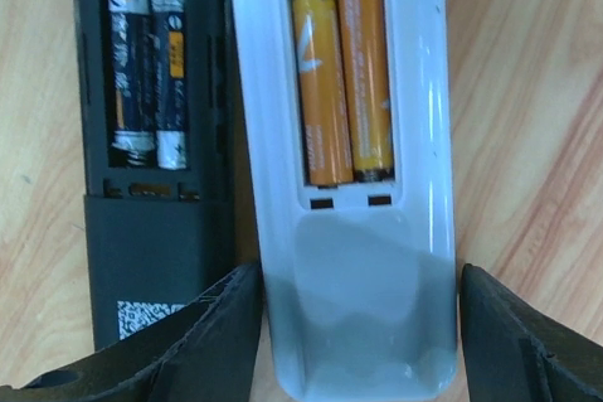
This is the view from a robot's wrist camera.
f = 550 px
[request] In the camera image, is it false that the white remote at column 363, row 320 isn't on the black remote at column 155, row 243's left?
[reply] no
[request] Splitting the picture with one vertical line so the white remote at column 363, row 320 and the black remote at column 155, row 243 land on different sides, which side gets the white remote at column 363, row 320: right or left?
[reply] right
